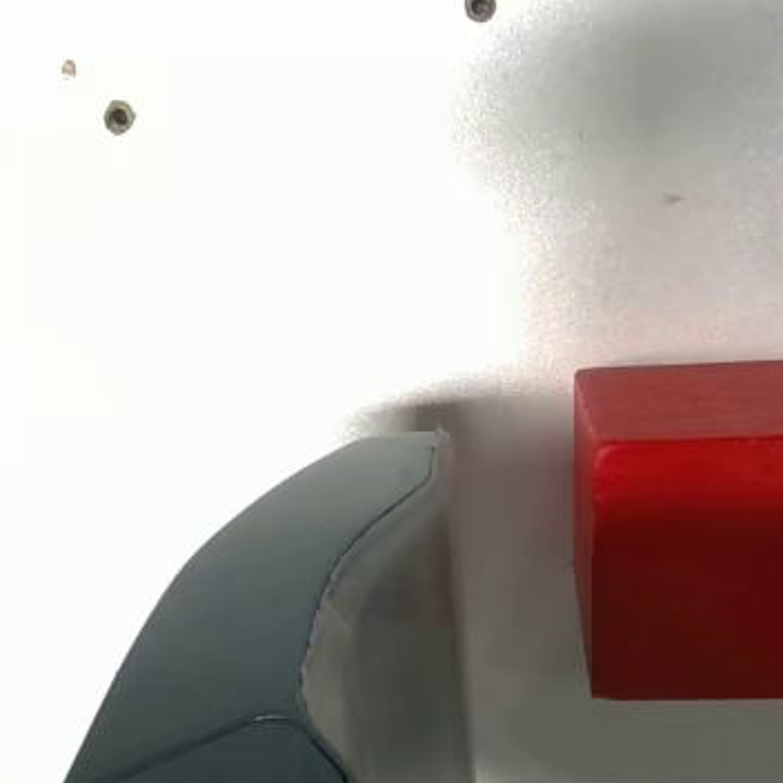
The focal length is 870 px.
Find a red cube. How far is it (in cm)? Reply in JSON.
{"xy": [744, 488], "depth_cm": 11.3}
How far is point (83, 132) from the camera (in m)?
0.137
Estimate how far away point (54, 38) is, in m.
0.132
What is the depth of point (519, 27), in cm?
12.8
